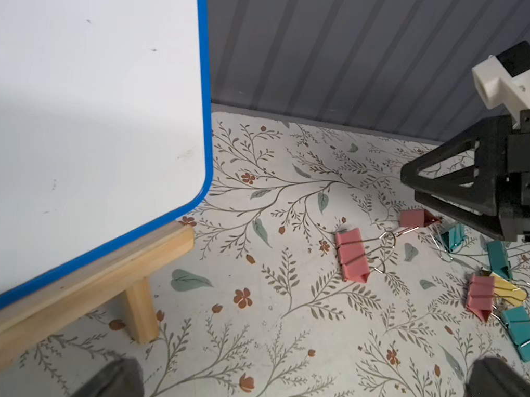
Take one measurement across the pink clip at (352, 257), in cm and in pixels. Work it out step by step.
True size ~ 5.1 cm
Endpoints: (347, 232), (358, 281)
Apparent size = sqrt((358 - 347)**2 + (281 - 232)**2) = 50 px
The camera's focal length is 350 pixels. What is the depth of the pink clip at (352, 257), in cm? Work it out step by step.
Depth = focal length * true size / apparent size = 350 * 5.1 / 50 = 35.7 cm
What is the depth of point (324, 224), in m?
0.39
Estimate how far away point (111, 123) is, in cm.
16.3
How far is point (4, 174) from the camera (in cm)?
13.6
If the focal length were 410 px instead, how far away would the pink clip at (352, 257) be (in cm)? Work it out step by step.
Depth = focal length * true size / apparent size = 410 * 5.1 / 50 = 41.8 cm
